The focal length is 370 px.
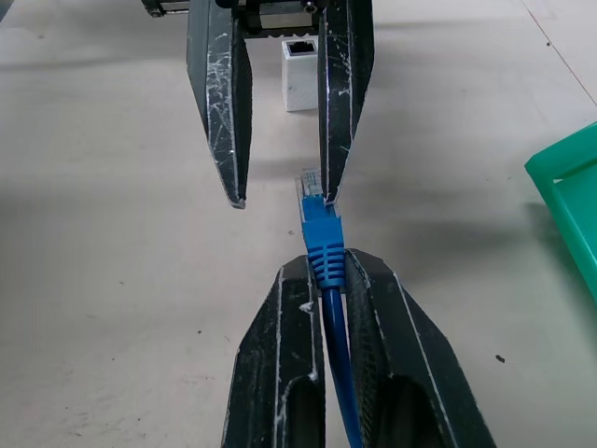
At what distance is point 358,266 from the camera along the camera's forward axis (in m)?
0.09

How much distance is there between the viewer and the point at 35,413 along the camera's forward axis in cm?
12.6

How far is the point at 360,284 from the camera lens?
0.263 ft

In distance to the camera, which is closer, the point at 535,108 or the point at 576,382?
the point at 576,382

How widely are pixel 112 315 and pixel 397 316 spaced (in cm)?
11.9

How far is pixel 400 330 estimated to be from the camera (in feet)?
0.22

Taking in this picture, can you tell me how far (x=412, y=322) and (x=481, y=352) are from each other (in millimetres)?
93

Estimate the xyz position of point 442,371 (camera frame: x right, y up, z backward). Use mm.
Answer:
(25, -24, -60)

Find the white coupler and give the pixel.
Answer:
(300, 75)

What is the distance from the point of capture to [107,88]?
0.695 ft

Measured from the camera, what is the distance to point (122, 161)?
0.18 meters

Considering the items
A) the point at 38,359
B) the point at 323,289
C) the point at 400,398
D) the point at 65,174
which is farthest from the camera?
the point at 65,174

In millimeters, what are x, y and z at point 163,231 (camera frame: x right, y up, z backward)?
(-57, -3, -163)

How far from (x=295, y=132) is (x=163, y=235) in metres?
0.09

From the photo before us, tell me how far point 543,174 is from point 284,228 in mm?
115

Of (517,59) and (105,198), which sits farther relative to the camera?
(517,59)

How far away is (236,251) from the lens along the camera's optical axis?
0.521 feet

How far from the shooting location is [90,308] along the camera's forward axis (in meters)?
0.14
